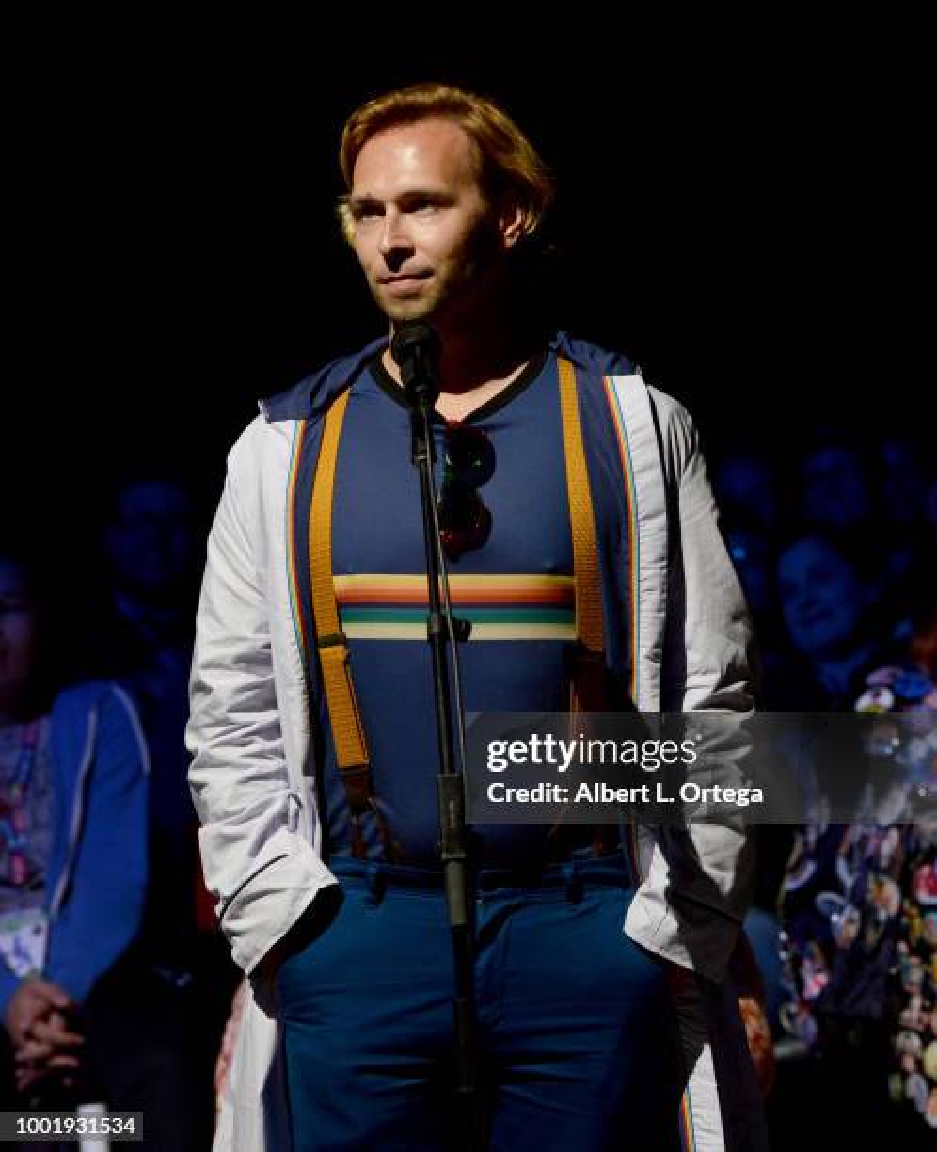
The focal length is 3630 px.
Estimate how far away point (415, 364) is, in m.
4.027
